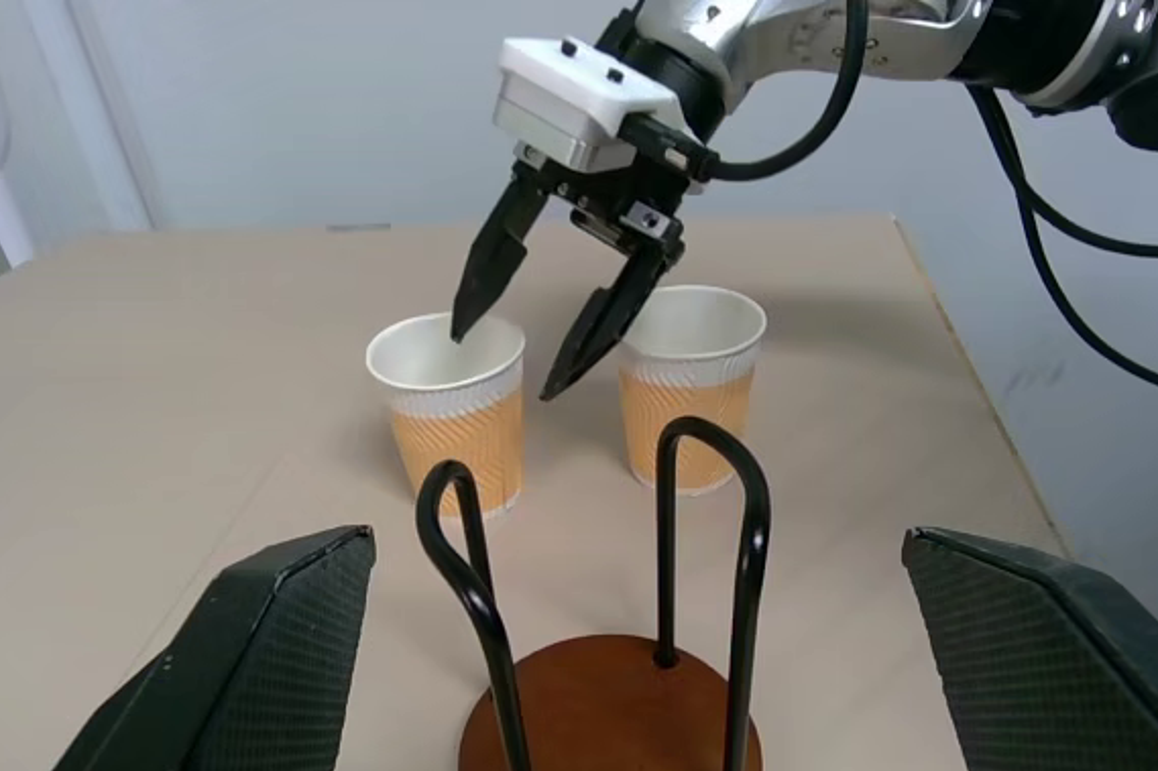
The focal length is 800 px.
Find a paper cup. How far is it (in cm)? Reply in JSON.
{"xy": [452, 391], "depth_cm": 33.8}
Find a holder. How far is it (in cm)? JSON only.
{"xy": [642, 751], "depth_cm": 27.3}
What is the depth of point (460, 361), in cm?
38.7
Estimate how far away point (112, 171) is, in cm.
89.7
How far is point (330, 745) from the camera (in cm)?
8.6
